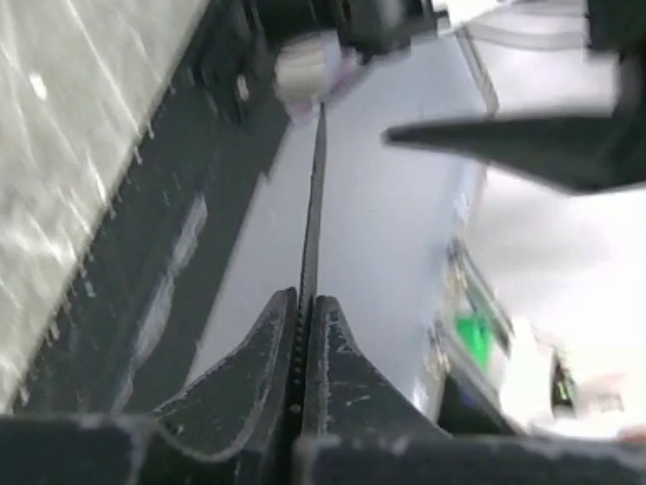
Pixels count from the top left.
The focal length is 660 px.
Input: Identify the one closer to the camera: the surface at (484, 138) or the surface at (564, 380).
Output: the surface at (484, 138)
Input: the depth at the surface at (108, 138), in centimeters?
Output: about 40.8 cm
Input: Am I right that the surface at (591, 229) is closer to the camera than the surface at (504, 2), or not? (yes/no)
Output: no
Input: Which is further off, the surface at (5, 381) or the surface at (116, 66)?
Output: the surface at (116, 66)
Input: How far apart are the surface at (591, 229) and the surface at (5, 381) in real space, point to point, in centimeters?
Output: about 108.5 cm
